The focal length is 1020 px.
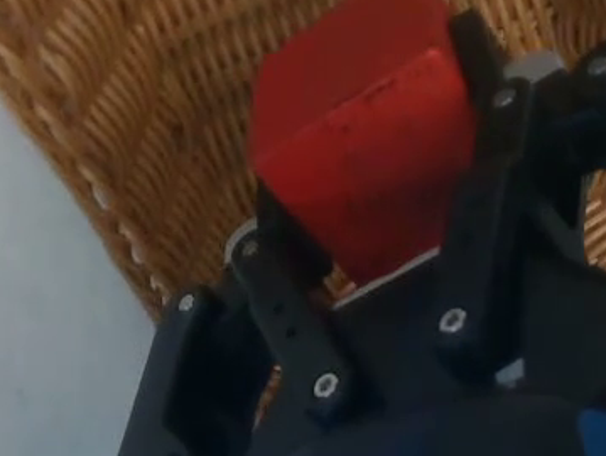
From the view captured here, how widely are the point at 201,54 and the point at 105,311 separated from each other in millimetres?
134

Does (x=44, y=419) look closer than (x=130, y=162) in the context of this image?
No

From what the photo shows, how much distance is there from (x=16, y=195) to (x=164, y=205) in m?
0.075

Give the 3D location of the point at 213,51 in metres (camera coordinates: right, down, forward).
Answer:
(-0.030, -0.059, 0.346)

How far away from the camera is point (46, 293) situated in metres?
0.420

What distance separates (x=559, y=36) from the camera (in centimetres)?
35.9

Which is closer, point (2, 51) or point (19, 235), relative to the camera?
point (2, 51)

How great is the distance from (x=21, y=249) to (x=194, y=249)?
0.279ft

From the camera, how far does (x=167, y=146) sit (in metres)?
0.351

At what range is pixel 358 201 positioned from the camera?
20.2 cm

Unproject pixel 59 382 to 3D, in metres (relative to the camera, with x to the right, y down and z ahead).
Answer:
(-0.108, 0.069, 0.453)

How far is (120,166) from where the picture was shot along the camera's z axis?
1.067 feet

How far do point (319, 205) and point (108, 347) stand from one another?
0.261 m

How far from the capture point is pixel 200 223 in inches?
14.42

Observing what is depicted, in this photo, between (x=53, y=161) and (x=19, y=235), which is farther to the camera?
(x=19, y=235)

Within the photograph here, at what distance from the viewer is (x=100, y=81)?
12.68 inches

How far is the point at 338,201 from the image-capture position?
0.664 ft
